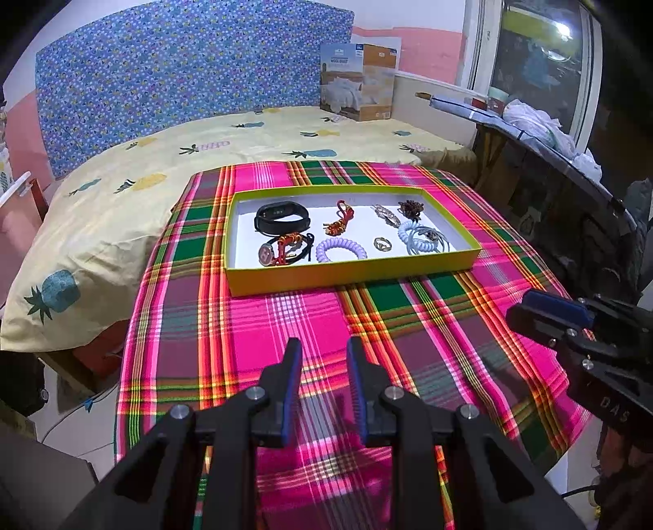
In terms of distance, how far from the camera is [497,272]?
279mm

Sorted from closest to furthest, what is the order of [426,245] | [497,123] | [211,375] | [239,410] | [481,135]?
[239,410], [211,375], [426,245], [497,123], [481,135]

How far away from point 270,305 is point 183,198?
26.3 cm

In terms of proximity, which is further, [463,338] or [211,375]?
[463,338]

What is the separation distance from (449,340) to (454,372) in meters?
0.033

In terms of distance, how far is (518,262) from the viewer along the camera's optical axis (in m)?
0.303

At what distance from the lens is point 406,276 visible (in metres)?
0.252

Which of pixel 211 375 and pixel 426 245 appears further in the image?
pixel 426 245

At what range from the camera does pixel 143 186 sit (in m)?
0.526

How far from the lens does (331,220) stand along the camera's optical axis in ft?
1.025

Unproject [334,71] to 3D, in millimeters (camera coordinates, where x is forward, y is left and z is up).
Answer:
(1154, -68, 1287)

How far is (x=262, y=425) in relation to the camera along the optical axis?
6.5cm

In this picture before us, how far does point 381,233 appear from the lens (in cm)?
30.4

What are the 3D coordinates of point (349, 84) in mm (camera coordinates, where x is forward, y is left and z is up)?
(1139, -158, 1149)

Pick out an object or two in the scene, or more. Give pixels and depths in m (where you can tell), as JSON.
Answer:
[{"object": "ring", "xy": [383, 244]}, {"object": "watch band", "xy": [282, 218]}, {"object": "shallow yellow-green tray", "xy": [351, 275], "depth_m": 0.228}, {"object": "bed", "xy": [163, 163], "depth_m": 0.652}]

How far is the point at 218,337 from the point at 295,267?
86 mm

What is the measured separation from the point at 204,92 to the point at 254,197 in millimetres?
1239

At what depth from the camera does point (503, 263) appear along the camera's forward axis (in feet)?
0.970
